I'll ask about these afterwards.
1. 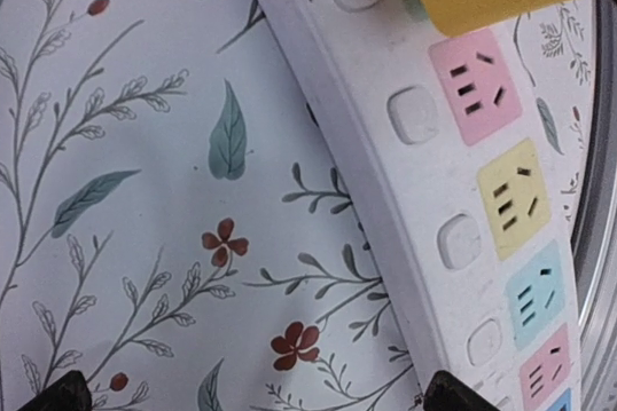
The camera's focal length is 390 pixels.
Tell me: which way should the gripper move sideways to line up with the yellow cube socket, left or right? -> right
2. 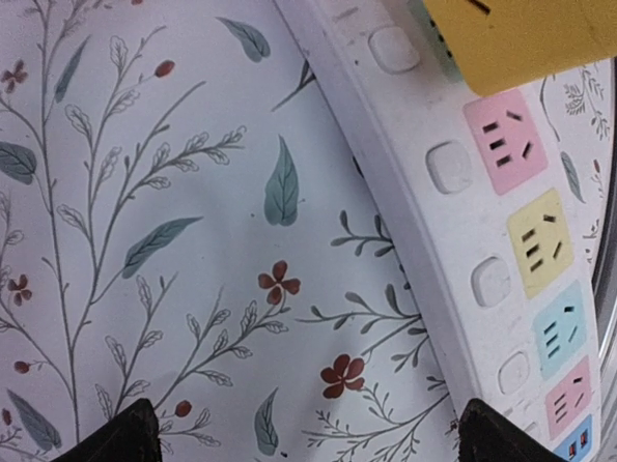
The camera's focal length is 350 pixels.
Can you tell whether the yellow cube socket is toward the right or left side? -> right
